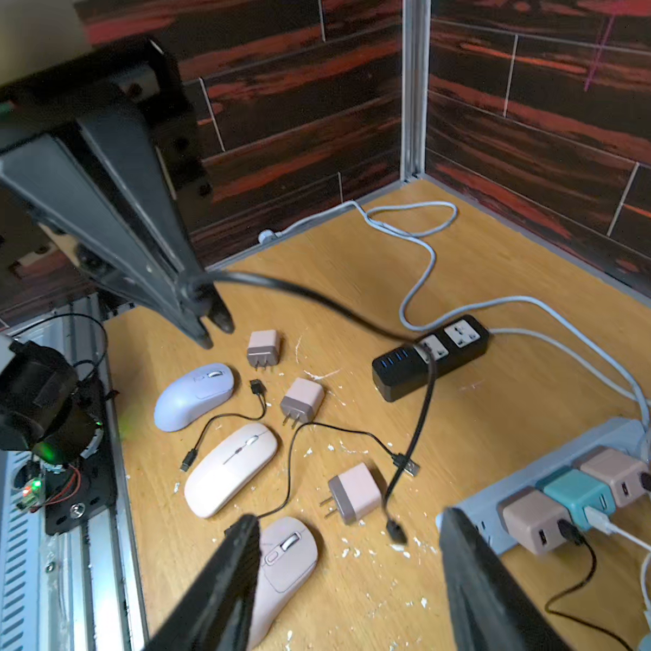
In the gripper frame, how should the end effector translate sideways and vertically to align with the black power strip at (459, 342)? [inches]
5.9 inches right, 5.7 inches down
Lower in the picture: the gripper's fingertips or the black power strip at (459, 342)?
the gripper's fingertips
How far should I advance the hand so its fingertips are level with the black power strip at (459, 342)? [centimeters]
35.1 centimeters
